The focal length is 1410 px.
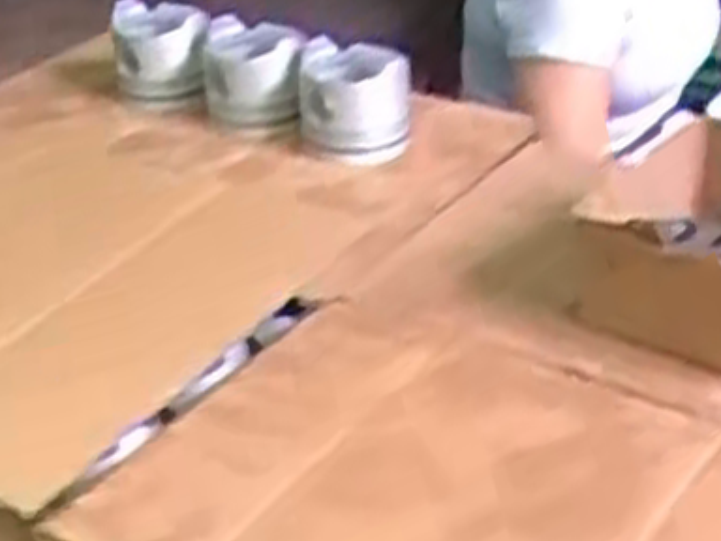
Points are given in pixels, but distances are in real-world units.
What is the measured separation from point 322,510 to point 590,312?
25.9 cm

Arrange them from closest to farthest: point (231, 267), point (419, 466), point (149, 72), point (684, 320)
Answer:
1. point (419, 466)
2. point (684, 320)
3. point (231, 267)
4. point (149, 72)

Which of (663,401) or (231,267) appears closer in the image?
(663,401)

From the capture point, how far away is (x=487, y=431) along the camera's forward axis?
0.879m

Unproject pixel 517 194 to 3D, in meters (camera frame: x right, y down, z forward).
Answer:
(0.123, -0.060, 1.127)

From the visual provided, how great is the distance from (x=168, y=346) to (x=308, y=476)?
276 mm

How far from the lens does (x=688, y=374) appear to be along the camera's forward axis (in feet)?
3.052

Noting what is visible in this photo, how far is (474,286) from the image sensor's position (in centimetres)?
96.9

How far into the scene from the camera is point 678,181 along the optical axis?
0.991 m

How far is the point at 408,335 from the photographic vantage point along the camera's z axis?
3.181 feet

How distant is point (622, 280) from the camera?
0.993 m

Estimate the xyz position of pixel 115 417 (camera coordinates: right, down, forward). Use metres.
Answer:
(-0.191, 0.115, 1.087)

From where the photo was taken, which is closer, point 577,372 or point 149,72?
point 577,372

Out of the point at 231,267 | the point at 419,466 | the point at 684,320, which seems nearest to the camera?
the point at 419,466

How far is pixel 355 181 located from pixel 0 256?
0.348 meters

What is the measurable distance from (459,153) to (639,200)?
23.8cm

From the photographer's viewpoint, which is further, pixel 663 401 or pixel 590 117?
pixel 590 117

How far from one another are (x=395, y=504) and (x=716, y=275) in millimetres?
302

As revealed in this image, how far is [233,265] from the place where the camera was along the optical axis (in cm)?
111.2

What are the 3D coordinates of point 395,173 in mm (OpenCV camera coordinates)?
(28, -78, 1143)

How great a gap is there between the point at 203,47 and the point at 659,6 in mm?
444

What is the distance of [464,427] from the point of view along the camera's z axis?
0.885 meters

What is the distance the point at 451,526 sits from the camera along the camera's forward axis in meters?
0.808
